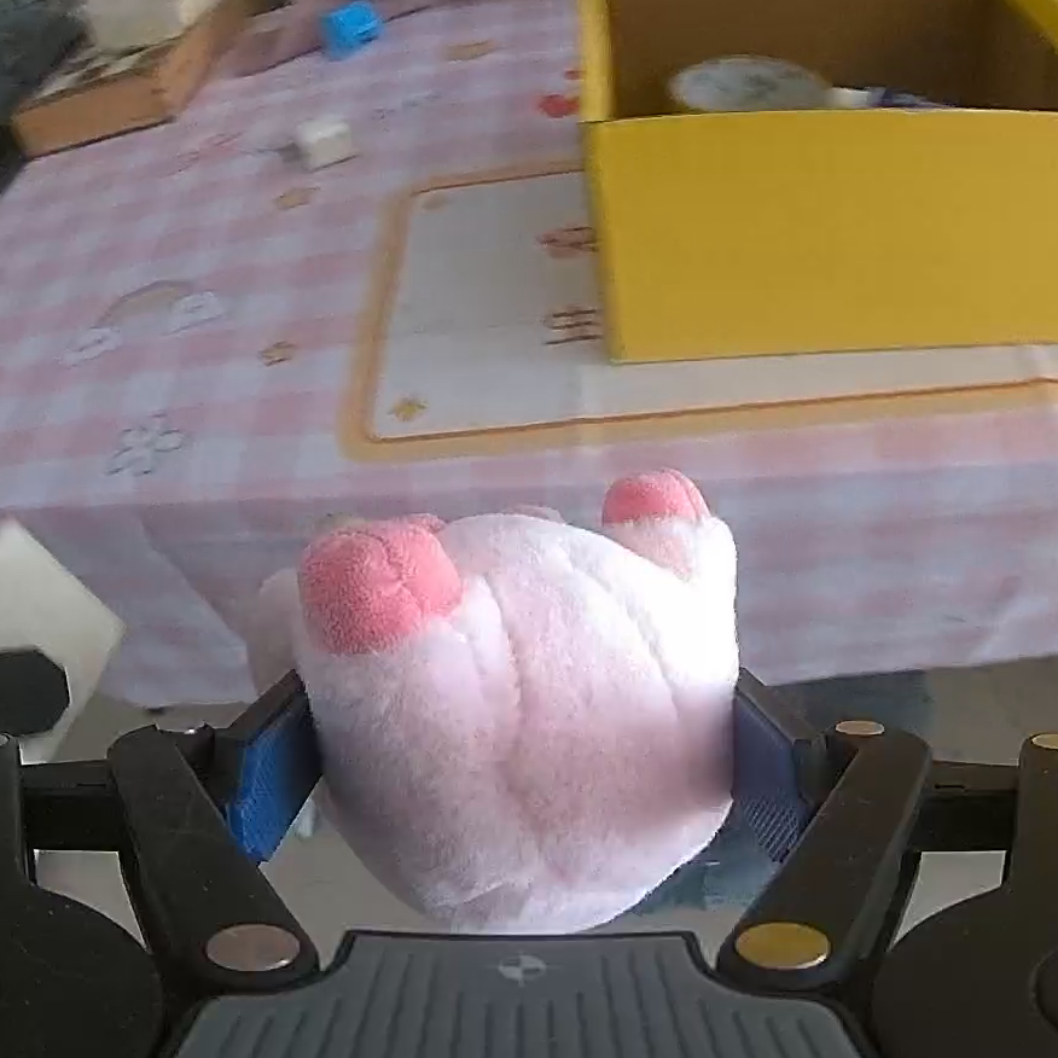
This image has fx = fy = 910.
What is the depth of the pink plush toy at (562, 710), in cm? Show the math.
Physical size: about 5.5 cm
Endpoints: (322, 752), (734, 680)
Apparent size = sqrt((734 - 322)^2 + (752 - 680)^2) = 418 px
Distance from the camera = focal length * physical size / apparent size = 910 * 5.5 / 418 = 12.0 cm
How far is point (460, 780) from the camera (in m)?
0.107
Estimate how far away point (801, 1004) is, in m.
0.049
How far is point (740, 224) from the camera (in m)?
0.320
